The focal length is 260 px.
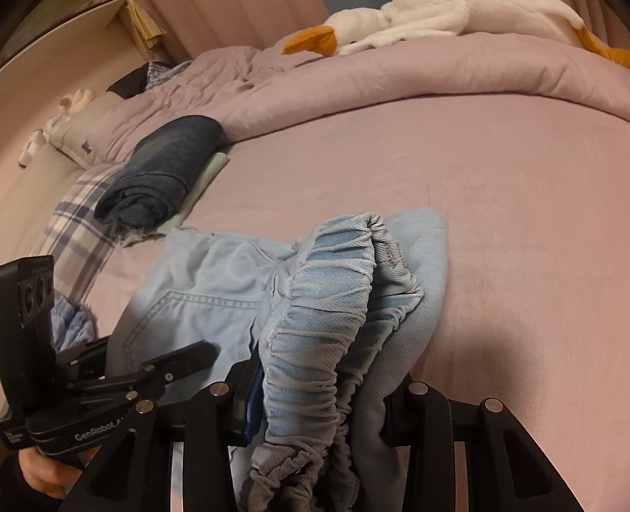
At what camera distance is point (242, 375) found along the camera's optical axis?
8.5 cm

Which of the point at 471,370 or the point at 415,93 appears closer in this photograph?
the point at 471,370

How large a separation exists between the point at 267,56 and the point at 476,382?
952 millimetres

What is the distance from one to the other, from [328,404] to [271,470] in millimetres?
33

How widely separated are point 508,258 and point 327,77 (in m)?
0.309

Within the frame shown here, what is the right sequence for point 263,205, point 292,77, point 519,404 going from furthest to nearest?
point 292,77 > point 263,205 > point 519,404

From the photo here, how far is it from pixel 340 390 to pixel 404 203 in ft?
0.417

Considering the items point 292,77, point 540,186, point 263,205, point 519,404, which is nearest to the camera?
point 519,404

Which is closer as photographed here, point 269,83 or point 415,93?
point 415,93

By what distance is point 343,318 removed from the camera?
7.7 centimetres

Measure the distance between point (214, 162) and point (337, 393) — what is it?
0.349m

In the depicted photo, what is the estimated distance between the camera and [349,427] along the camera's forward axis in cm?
7.8

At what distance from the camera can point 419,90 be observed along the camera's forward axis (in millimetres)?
244

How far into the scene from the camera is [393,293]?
0.312 feet

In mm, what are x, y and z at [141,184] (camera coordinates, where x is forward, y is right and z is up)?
(267, -219, 93)

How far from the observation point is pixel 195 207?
0.307 meters

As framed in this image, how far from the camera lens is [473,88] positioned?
0.210 m

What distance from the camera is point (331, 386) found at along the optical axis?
0.074 m

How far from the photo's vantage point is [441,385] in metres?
0.090

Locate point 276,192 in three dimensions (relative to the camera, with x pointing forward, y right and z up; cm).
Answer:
(24.2, -3.7, 6.1)

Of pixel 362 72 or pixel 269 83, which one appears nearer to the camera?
pixel 362 72

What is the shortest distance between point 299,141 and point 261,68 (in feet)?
1.907

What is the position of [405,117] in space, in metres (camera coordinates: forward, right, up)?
(0.233, 0.093, 0.146)
